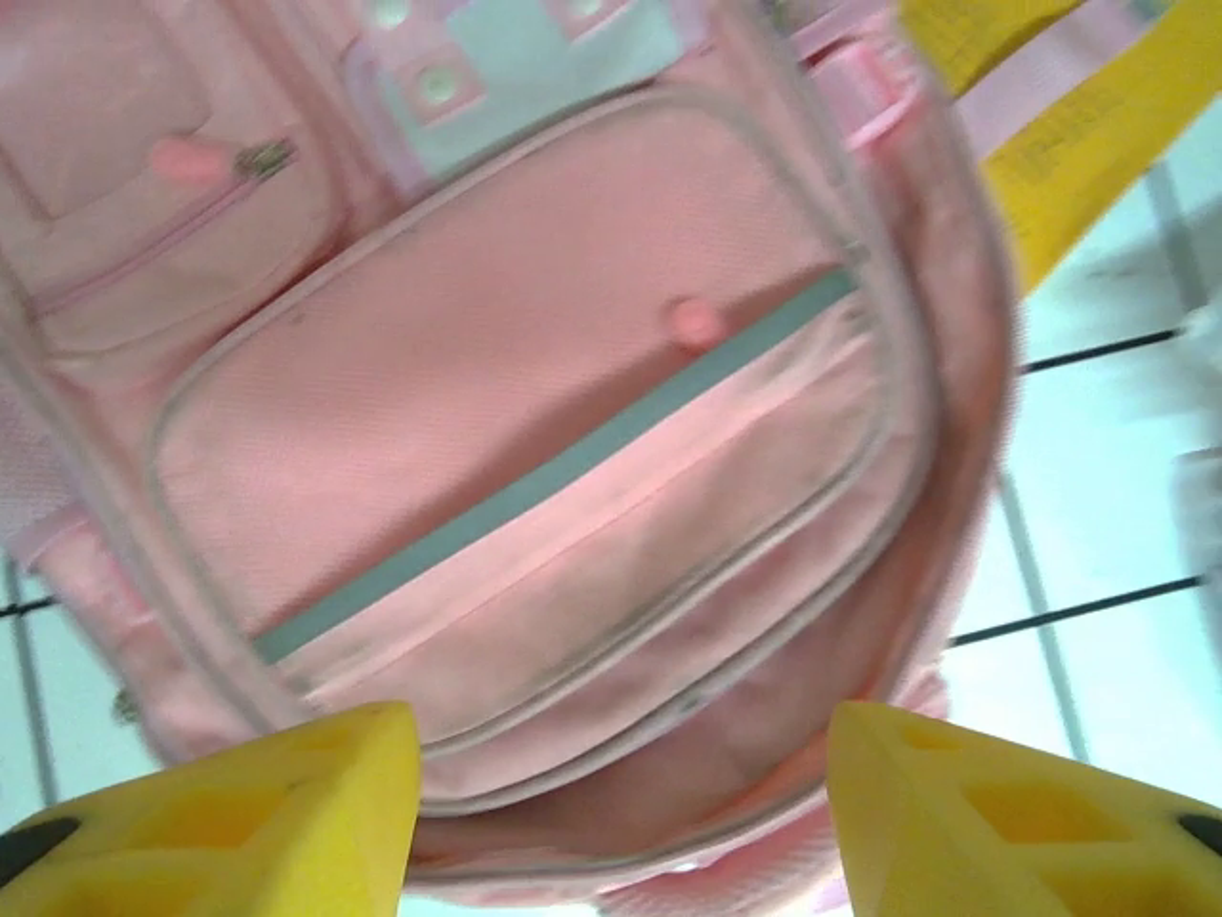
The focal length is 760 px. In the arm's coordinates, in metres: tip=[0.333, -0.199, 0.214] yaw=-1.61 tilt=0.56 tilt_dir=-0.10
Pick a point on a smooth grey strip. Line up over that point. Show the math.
Smooth grey strip: pixel (722, 362)
Where the gripper would land: (598, 624)
Error right in the image ≈ 0.036 m
Error up in the image ≈ 0.076 m
Image right, in the arm's axes = (cos(yaw), sin(yaw)) = (cos(-1.61), sin(-1.61)) = (-0.039, -0.999)
Image up, in the arm's axes = (-sin(yaw), cos(yaw)) = (0.999, -0.039)
Move = error right × image right + error up × image up = 0.036 × (-0.039, -0.999) + 0.076 × (0.999, -0.039) = (0.075, -0.039) m
Target = tip + move = (0.333, -0.199) + (0.075, -0.039) = (0.408, -0.238) m
Distance to move = √(0.075² + (-0.039)²) = 0.085 m
Lined up to begin with (within 0.02 m)? 0.085 ≥ 0.02, so no
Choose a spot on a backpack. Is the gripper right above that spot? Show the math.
Backpack: pixel (524, 367)
Where the gripper would land: (598, 624)
Error right in the image ≈ -0.023 m
Error up in the image ≈ 0.076 m
Image right, in the arm's axes = (cos(yaw), sin(yaw)) = (cos(-1.61), sin(-1.61)) = (-0.039, -0.999)
Image up, in the arm's axes = (-sin(yaw), cos(yaw)) = (0.999, -0.039)
Move = error right × image right + error up × image up = -0.023 × (-0.039, -0.999) + 0.076 × (0.999, -0.039) = (0.077, 0.020) m
Target = tip + move = (0.333, -0.199) + (0.077, 0.020) = (0.410, -0.179) m
Distance to move = √(0.077² + 0.020²) = 0.080 m
Lined up (within 0.02 m)? 0.080 ≥ 0.02, so no
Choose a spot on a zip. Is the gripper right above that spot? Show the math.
Zip: pixel (256, 163)
Where the gripper would land: (598, 624)
Error right in the image ≈ -0.115 m
Error up in the image ≈ 0.149 m
Image right, in the arm's axes = (cos(yaw), sin(yaw)) = (cos(-1.61), sin(-1.61)) = (-0.039, -0.999)
Image up, in the arm's axes = (-sin(yaw), cos(yaw)) = (0.999, -0.039)
Move = error right × image right + error up × image up = -0.115 × (-0.039, -0.999) + 0.149 × (0.999, -0.039) = (0.153, 0.109) m
Target = tip + move = (0.333, -0.199) + (0.153, 0.109) = (0.486, -0.090) m
Distance to move = √(0.153² + 0.109²) = 0.188 m
Lined up (within 0.02 m)? 0.188 ≥ 0.02, so no
